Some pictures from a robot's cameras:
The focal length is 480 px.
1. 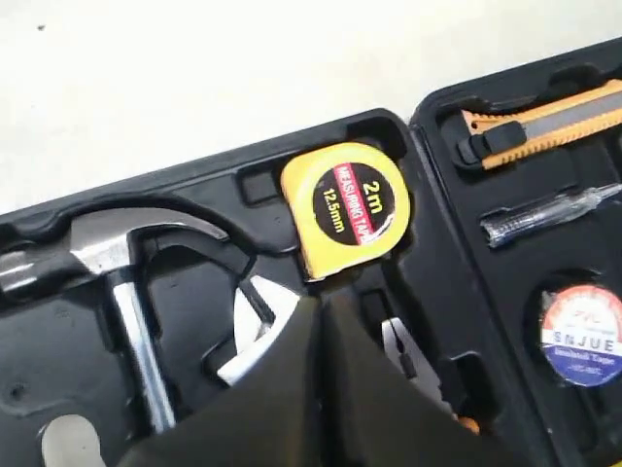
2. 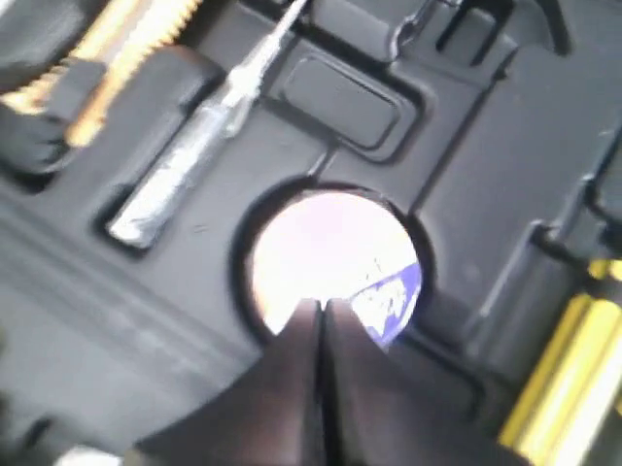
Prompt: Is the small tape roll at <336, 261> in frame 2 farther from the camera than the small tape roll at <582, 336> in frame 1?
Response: No.

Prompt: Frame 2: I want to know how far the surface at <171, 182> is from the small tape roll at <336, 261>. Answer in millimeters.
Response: Approx. 53 mm.

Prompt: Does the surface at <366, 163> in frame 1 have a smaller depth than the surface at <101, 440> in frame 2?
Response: No.

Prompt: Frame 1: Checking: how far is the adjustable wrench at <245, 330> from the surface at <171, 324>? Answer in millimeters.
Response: Approx. 33 mm.

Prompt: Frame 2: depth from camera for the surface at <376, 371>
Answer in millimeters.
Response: Approx. 81 mm.

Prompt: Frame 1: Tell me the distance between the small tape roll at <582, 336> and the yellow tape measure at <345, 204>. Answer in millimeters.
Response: Approx. 138 mm.

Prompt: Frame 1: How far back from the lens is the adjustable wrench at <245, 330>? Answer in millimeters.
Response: Approx. 220 mm.

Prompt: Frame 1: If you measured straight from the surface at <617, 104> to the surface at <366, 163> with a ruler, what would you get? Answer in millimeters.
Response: Approx. 156 mm.

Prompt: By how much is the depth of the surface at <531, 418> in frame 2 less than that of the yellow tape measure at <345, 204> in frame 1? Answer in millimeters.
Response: 102 mm.

